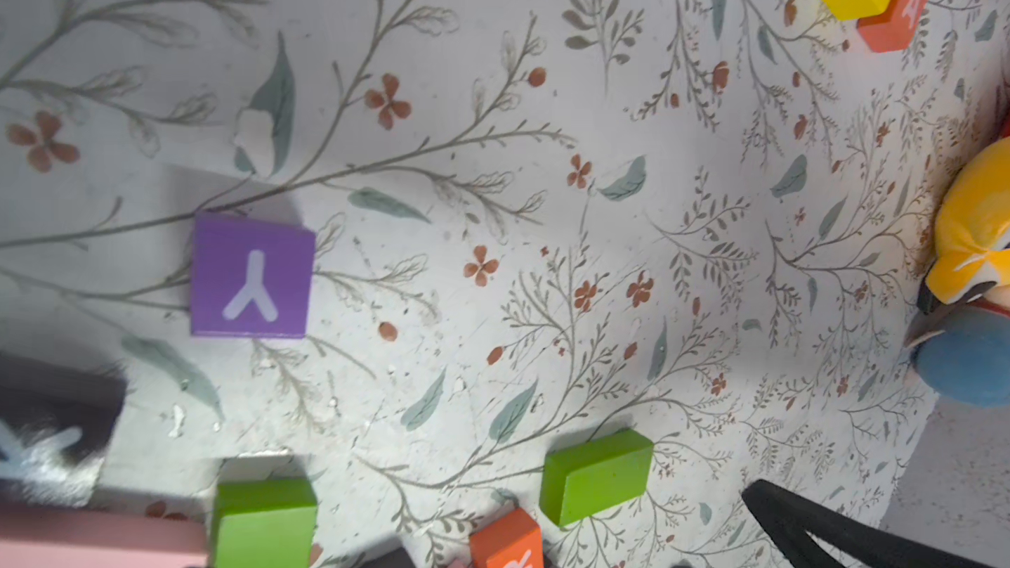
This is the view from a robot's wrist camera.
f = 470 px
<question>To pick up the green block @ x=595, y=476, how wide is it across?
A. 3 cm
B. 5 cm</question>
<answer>A</answer>
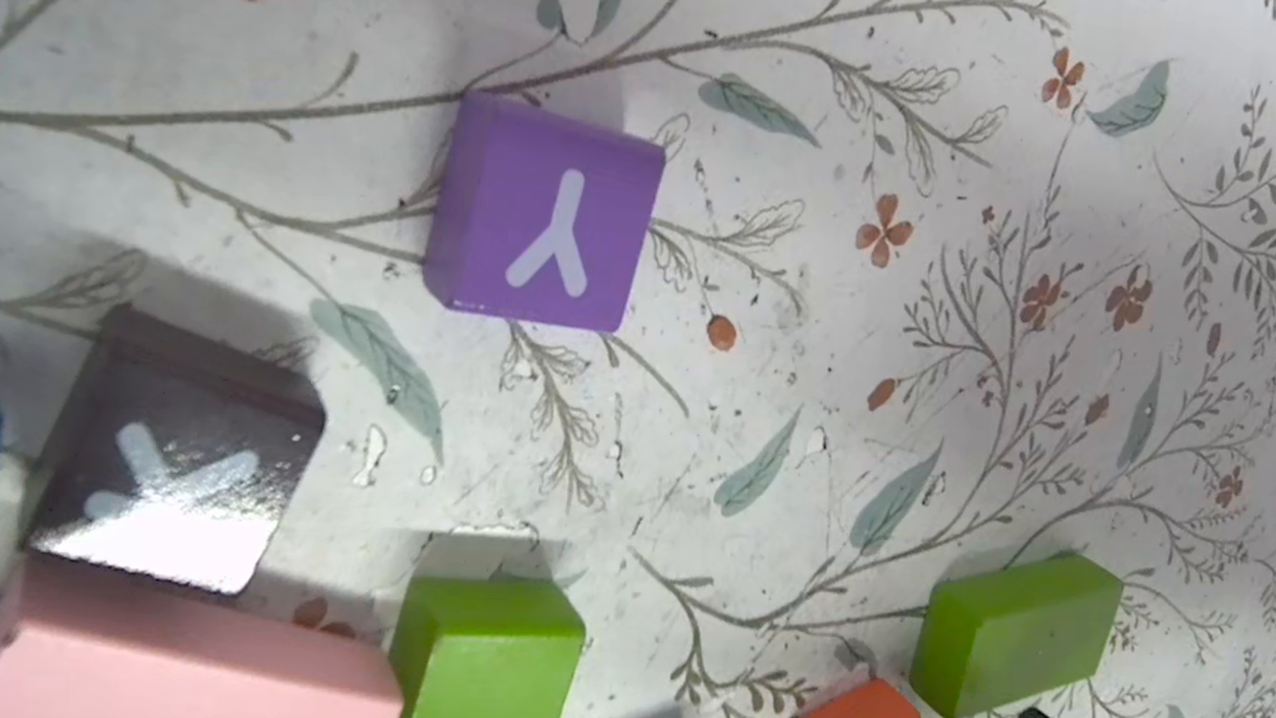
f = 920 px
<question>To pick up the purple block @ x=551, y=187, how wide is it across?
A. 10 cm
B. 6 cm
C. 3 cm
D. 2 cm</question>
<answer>C</answer>
